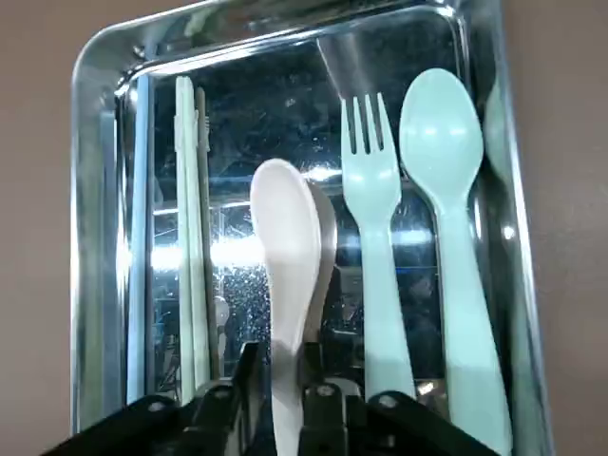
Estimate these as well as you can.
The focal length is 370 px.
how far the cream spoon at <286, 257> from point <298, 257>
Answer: 0.2 inches
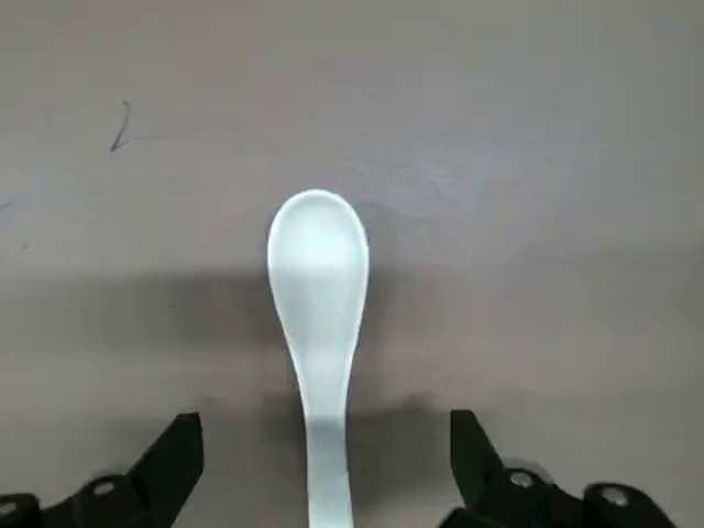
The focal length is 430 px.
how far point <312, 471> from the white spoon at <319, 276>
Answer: 2.9 inches
